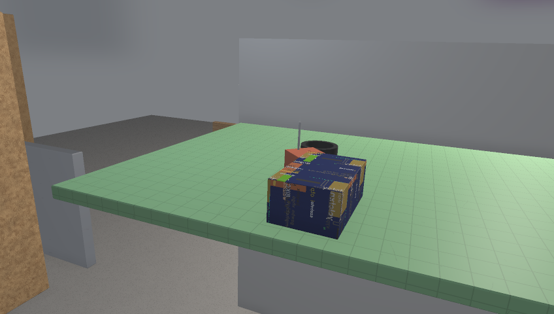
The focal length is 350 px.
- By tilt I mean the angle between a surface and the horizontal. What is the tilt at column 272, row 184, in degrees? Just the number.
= 90
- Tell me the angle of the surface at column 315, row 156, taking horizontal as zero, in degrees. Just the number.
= 0
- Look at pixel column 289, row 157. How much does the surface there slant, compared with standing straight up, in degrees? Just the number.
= 0
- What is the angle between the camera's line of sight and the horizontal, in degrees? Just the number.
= 16
